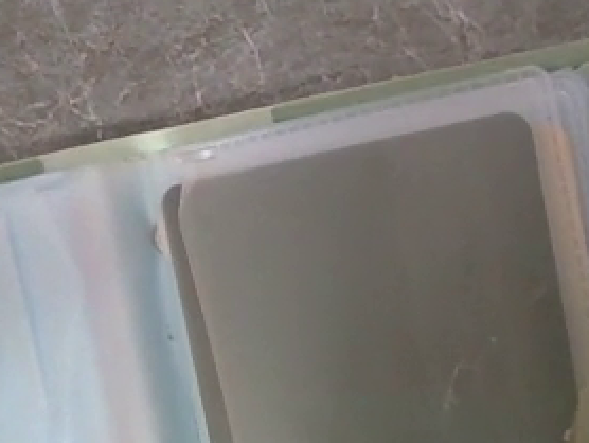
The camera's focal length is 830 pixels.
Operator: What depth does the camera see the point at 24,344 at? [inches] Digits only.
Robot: 5.4
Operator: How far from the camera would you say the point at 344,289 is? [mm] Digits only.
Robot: 111
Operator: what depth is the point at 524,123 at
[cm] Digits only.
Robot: 10.0
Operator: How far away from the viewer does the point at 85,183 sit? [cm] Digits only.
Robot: 12.9
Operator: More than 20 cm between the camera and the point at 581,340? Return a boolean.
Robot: False
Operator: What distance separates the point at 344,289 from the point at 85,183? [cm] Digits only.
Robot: 4.4
